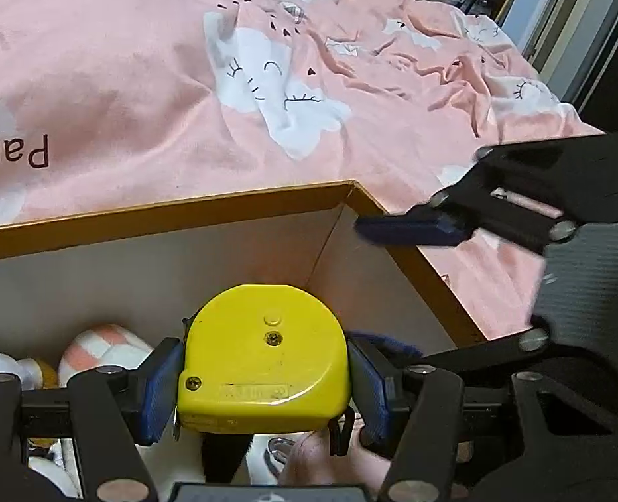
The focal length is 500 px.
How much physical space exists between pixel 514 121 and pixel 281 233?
1.641 feet

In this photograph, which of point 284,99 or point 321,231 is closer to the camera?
point 321,231

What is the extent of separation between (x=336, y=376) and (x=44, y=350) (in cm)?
15.4

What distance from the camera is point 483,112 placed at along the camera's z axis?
648 mm

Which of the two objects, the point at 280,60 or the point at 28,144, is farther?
the point at 280,60

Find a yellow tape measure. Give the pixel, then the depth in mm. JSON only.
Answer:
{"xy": [264, 360], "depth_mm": 141}

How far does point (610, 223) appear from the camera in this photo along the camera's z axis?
136 millimetres

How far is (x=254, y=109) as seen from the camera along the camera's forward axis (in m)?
0.449

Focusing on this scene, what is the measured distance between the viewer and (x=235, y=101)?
437mm

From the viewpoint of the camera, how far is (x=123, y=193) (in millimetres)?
317

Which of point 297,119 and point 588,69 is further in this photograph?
point 588,69

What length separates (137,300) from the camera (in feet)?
0.745

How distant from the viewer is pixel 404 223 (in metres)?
0.204

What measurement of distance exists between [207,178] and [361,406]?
25.3 centimetres

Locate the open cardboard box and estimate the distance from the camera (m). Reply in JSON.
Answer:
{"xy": [55, 228], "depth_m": 0.169}

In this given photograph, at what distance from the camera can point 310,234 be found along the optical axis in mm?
260

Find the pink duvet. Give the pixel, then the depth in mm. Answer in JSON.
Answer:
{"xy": [68, 54], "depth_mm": 310}

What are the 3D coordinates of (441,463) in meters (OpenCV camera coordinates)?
(0.021, 0.032, 0.069)

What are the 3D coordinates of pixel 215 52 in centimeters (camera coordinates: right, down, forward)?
(-8.5, -18.3, 42.6)

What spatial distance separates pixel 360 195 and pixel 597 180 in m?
0.123
